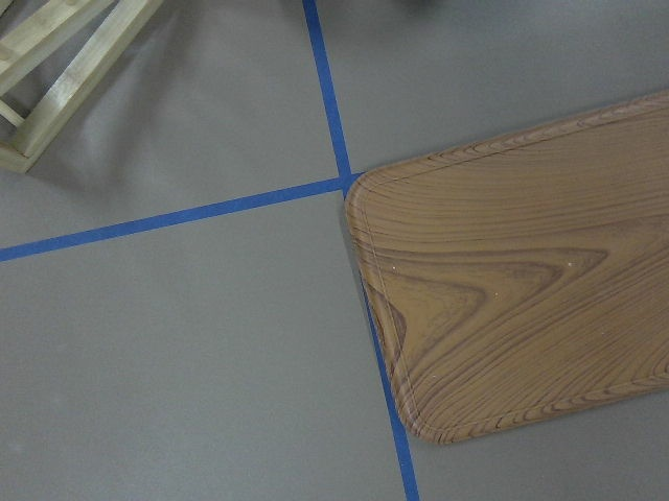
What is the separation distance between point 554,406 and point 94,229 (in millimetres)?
386

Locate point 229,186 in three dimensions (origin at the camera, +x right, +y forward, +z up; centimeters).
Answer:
(-8.5, 39.1, 5.4)

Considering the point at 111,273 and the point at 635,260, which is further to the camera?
the point at 111,273

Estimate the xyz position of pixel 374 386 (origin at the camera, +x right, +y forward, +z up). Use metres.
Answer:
(0.031, 0.380, -0.104)

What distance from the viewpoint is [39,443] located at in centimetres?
39.1

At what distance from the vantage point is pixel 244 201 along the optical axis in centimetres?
39.0

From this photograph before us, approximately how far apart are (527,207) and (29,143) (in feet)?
1.282

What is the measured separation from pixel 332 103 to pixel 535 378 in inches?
10.40

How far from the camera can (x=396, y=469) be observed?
37.6 centimetres

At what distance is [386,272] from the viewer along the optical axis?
1.225 feet

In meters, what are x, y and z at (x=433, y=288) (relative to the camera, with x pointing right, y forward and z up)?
(0.075, 0.371, -0.027)

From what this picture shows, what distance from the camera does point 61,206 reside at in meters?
0.397

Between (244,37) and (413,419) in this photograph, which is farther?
(244,37)

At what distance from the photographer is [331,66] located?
391 millimetres

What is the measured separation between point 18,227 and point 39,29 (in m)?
0.161

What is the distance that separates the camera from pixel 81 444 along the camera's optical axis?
39.0 cm

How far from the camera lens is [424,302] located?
1.218 feet

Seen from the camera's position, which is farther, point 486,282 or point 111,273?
point 111,273

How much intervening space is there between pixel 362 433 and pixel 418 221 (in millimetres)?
171

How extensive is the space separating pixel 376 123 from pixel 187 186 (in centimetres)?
16.0

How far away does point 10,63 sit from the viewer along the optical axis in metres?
0.315
